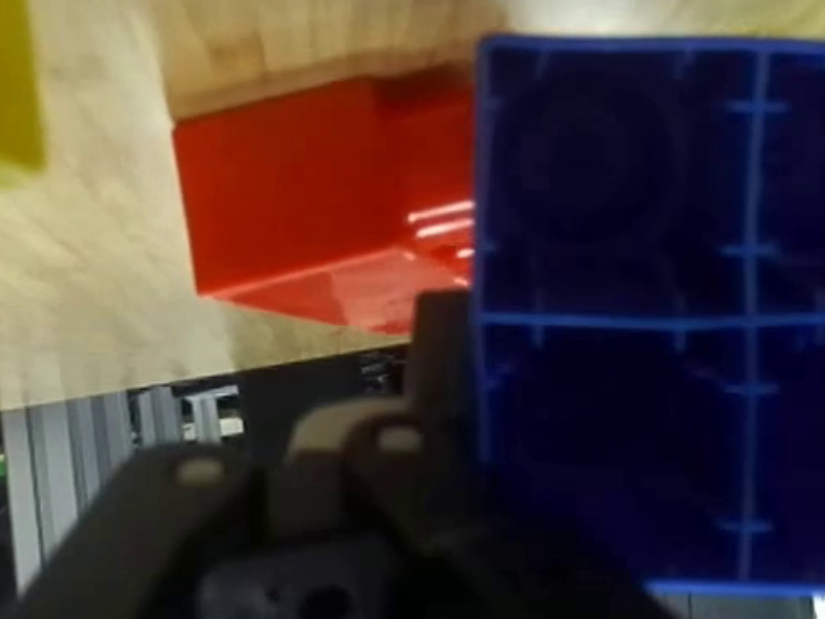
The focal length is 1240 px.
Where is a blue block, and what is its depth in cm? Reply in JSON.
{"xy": [754, 223], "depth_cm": 13.5}
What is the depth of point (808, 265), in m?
0.137
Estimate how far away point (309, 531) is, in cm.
11.5
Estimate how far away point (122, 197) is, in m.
0.260
